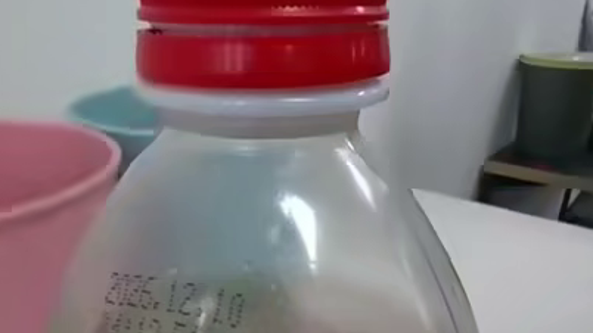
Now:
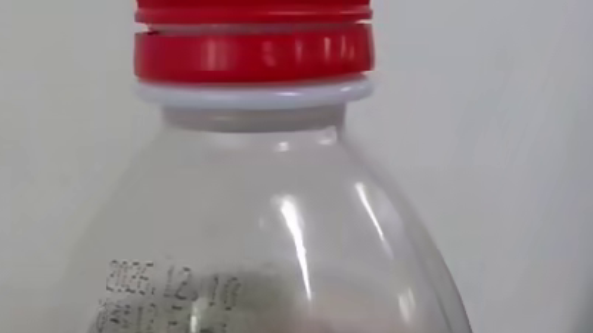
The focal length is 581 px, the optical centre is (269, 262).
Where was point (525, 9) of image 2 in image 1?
out of view
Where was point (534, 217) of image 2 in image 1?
hidden
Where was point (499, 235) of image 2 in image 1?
hidden
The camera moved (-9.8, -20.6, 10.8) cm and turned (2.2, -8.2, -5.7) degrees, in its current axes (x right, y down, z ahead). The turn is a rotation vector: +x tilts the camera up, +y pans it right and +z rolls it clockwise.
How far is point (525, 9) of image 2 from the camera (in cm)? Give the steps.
Same point in image 1: out of view, so can't triangulate
Depth ≈ 40.5 cm
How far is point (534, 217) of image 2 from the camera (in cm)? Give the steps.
Same point in image 1: hidden, so can't triangulate
Depth ≈ 54.7 cm
